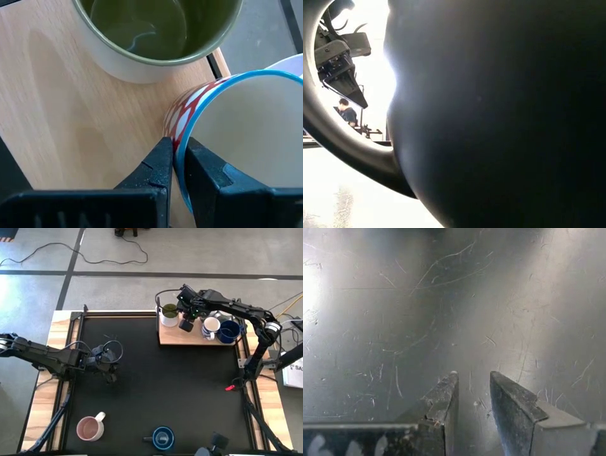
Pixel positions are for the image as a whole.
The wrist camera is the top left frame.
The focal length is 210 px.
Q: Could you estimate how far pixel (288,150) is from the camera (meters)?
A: 0.122 meters
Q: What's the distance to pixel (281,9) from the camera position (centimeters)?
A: 119.0 centimeters
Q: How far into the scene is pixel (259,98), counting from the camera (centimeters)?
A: 12.1 centimeters
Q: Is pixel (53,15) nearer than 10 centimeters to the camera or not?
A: no
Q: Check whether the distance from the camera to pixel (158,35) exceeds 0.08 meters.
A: yes
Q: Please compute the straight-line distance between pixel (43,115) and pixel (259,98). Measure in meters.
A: 0.170 meters
